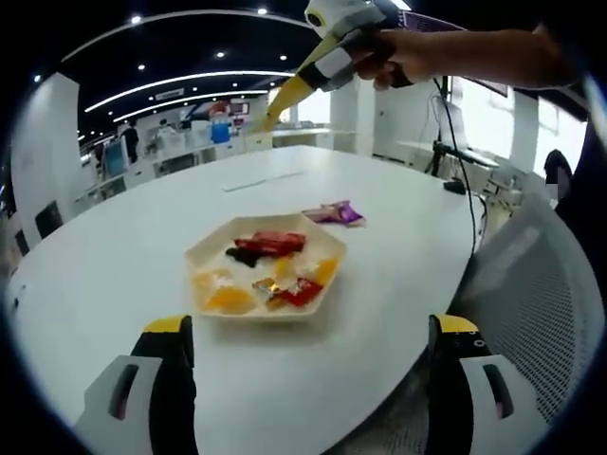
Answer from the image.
closer one? the spot at pixel x=411, y=294 / the spot at pixel x=284, y=106 the spot at pixel x=284, y=106
Relative to the camera, is the spot at pixel x=231, y=299 nearer than the spot at pixel x=398, y=371? nope
How far into the scene is the spot at pixel x=266, y=393, counting from the camera? 12.5 centimetres
